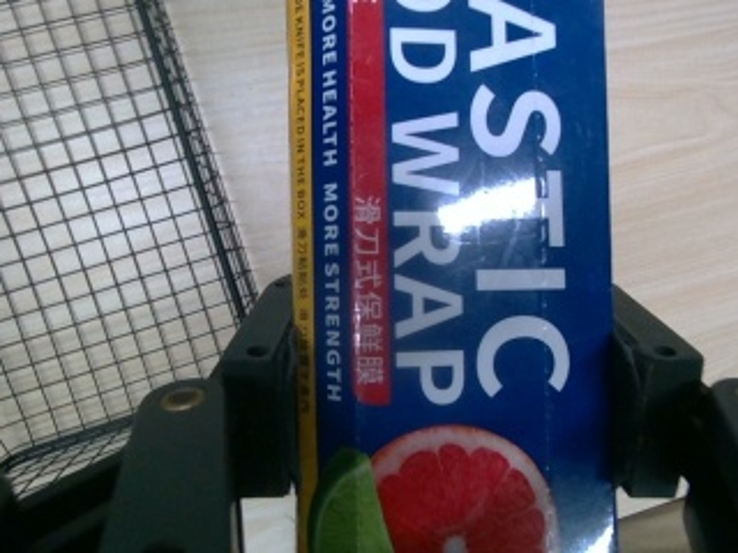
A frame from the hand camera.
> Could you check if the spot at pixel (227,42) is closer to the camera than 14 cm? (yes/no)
no
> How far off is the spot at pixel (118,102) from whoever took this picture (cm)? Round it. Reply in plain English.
The depth of the spot at pixel (118,102) is 26 cm.
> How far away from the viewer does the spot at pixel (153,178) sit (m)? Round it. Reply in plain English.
From where the picture was taken, the spot at pixel (153,178) is about 0.26 m away.
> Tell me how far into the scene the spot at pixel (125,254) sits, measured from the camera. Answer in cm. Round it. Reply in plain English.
The spot at pixel (125,254) appears at a camera distance of 27 cm.
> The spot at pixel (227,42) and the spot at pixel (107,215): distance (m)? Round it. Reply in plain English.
The real-world distance between the spot at pixel (227,42) and the spot at pixel (107,215) is approximately 0.11 m.
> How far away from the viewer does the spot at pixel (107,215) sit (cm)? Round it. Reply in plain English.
The spot at pixel (107,215) is at a depth of 26 cm.
